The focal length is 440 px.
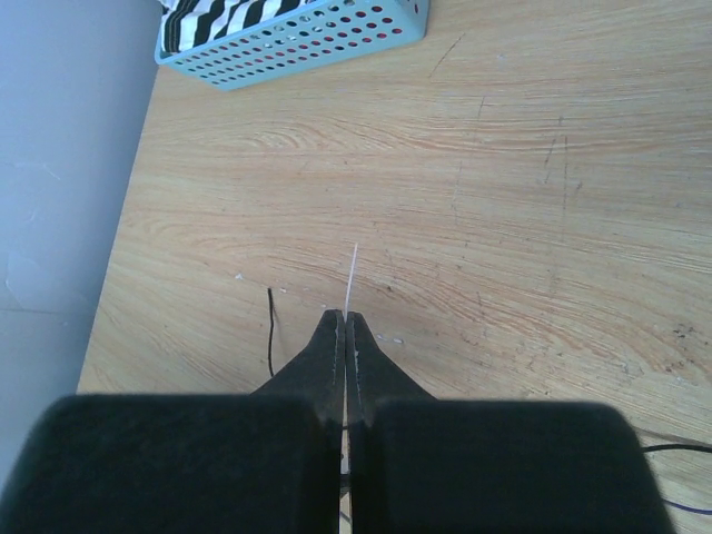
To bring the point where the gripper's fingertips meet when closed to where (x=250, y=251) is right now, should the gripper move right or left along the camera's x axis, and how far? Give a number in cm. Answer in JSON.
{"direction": "left", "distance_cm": 10.5}

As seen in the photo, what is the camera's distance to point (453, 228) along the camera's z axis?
12.75 inches

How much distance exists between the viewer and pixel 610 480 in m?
0.031

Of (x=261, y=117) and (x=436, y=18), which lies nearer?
(x=436, y=18)

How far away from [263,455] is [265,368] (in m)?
0.397

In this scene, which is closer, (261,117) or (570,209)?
(570,209)

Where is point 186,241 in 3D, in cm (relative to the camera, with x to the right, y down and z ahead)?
(-20.5, -3.3, 52.0)

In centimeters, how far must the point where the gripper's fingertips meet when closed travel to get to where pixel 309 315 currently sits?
24.6

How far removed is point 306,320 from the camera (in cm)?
39.2

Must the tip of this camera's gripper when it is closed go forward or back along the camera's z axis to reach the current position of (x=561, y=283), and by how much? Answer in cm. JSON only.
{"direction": "forward", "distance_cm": 12.7}

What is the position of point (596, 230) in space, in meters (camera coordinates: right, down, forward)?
(0.147, -0.024, 0.268)

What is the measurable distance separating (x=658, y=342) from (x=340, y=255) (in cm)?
23.6

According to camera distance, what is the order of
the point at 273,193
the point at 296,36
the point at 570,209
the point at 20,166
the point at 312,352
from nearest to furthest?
the point at 312,352
the point at 570,209
the point at 296,36
the point at 273,193
the point at 20,166

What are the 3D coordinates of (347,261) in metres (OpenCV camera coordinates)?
(-0.009, -0.006, 0.376)

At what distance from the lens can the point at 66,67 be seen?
23.13 inches

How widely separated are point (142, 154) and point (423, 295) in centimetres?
49.0

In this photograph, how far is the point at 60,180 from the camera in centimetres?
60.9

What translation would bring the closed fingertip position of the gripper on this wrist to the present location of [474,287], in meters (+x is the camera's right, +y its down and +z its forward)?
(0.088, -0.005, 0.159)

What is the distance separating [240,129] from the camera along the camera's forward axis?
0.490 metres

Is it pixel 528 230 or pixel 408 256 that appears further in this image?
pixel 408 256

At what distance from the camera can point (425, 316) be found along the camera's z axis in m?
0.326

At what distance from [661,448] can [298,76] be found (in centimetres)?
42.9

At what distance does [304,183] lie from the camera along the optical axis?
1.378ft

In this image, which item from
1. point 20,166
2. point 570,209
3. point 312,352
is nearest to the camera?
point 312,352

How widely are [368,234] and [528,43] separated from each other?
0.184 m

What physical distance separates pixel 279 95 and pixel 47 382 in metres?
0.552

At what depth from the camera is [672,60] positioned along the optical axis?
0.258 meters
